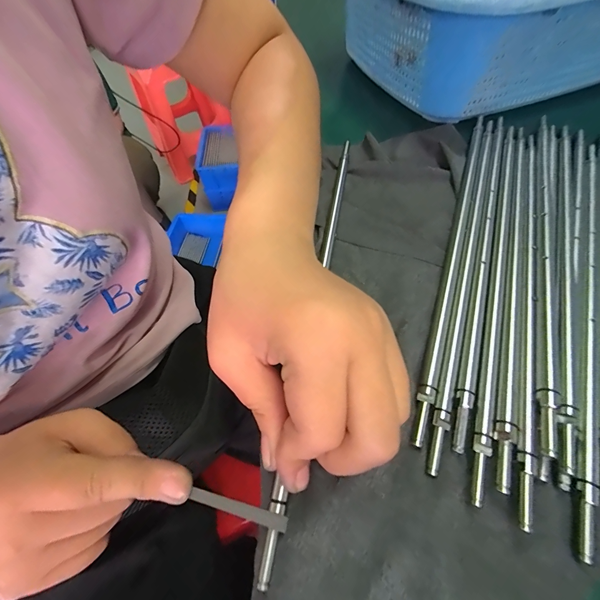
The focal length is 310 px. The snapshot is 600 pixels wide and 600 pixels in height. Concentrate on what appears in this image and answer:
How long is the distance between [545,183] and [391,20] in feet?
0.582

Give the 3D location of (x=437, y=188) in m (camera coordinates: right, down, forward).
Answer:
(0.102, -0.082, 0.227)

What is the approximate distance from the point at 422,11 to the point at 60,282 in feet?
0.980

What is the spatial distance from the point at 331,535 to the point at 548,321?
142 mm

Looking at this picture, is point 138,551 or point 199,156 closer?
point 138,551

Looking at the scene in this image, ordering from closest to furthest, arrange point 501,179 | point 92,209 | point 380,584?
point 380,584
point 92,209
point 501,179

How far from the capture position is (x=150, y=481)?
0.141m

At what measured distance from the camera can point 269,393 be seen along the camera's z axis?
13.0 centimetres

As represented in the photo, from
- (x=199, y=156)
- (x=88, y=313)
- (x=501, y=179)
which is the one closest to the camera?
(x=501, y=179)

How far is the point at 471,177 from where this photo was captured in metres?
0.219

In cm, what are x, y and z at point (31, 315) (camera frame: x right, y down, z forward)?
(-15.8, 0.9, 18.0)

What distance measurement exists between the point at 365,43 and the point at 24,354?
376 millimetres

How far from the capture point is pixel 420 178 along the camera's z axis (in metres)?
0.233

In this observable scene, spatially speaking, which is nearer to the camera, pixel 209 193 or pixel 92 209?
pixel 92 209

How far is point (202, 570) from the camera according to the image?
0.956 feet

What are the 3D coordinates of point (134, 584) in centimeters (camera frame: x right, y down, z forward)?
(-14.5, 25.0, 26.9)

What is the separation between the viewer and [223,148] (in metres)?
1.108

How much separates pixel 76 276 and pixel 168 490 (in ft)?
0.448

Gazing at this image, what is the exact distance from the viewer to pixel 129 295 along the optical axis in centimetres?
24.7

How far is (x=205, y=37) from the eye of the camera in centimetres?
19.7

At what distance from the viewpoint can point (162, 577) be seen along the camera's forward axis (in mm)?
279

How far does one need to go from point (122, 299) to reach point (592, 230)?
327 millimetres

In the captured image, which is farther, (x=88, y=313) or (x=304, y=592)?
(x=88, y=313)
